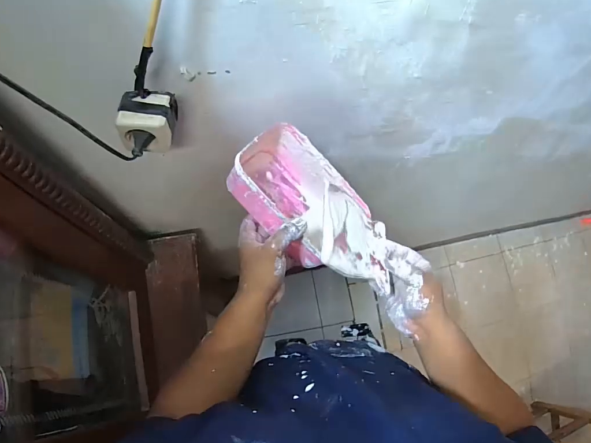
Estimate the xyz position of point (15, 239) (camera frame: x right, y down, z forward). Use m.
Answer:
(-0.366, 0.016, 0.362)

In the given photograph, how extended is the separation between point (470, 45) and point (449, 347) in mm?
410

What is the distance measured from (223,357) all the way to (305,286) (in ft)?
3.449

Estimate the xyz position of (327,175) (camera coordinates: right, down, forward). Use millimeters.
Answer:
(44, -64, 490)

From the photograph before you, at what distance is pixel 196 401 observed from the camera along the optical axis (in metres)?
0.365

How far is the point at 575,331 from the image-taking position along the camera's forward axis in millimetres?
1414

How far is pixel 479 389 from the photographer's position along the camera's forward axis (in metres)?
0.348

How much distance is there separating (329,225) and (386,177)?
0.457m

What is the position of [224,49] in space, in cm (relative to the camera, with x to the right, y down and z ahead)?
(-8.1, -20.8, 38.5)

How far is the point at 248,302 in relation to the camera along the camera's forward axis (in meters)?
0.412

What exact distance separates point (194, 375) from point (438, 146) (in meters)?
0.630

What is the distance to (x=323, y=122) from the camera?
581 millimetres

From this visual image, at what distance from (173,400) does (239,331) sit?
0.399 ft

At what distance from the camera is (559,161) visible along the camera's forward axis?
2.823 ft

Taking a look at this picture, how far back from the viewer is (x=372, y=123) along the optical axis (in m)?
0.597

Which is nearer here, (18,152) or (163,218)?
(18,152)

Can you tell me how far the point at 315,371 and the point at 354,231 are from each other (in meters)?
0.163

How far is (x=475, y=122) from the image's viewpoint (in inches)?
24.67

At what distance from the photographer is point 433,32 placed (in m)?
0.400
